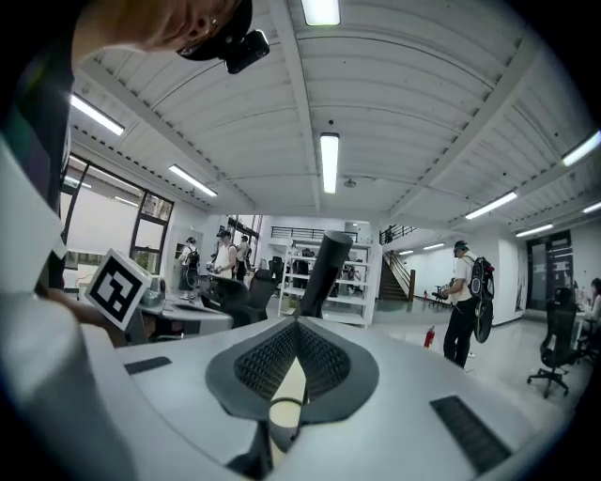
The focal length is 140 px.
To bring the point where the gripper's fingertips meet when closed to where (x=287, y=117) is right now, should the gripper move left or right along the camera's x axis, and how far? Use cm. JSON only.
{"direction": "left", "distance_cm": 10.2}

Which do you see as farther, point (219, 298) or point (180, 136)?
point (180, 136)

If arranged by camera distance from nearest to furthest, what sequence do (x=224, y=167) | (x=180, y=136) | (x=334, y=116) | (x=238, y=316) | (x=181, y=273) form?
(x=238, y=316)
(x=334, y=116)
(x=180, y=136)
(x=224, y=167)
(x=181, y=273)

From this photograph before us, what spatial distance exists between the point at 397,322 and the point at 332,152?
4.051m

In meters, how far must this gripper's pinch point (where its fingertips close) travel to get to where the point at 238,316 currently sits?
0.844

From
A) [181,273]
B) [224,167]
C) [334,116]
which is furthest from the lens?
[181,273]

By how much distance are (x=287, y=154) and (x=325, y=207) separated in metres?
2.050

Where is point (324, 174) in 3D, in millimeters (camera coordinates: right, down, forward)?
(393, -1016, 1891)

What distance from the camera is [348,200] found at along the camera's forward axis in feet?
10.759

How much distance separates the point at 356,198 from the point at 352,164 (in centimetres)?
119.9

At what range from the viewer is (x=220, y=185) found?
3.095 metres

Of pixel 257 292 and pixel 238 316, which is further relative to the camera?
pixel 257 292

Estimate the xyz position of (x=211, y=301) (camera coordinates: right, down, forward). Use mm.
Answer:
(-525, 344, 773)

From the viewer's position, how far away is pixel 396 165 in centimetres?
182.9

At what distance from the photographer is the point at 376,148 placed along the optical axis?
1627 millimetres

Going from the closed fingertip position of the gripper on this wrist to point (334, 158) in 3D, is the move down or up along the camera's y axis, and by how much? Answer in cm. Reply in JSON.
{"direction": "up", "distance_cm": 110.2}

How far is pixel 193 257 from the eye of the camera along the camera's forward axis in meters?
3.465

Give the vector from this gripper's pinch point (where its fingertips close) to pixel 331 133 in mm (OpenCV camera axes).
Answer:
(369, -1203, 1121)

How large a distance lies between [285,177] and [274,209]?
154.9 centimetres

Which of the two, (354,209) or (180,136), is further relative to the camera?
(354,209)

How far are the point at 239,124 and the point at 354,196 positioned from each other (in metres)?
2.649

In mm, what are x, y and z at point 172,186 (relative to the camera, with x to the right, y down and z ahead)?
(-3581, -1698, 3151)

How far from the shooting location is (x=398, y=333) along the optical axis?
245.6 centimetres

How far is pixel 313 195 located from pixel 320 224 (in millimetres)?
2126

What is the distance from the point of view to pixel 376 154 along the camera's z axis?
1732 millimetres

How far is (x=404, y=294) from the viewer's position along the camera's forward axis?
4.653 m

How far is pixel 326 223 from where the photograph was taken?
537.6cm
